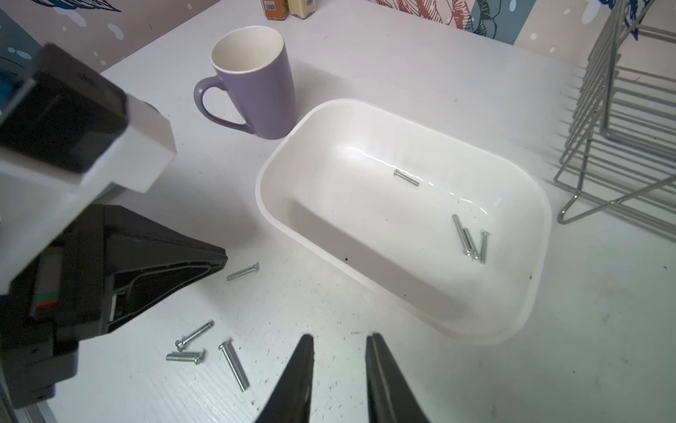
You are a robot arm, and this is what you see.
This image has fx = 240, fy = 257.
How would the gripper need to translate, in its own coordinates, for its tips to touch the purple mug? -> left: 0.110 m, up: 0.111 m, forward: 0.269 m
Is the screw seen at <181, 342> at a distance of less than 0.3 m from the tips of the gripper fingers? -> yes
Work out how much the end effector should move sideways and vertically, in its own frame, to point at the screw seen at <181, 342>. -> left: 0.148 m, down: 0.115 m
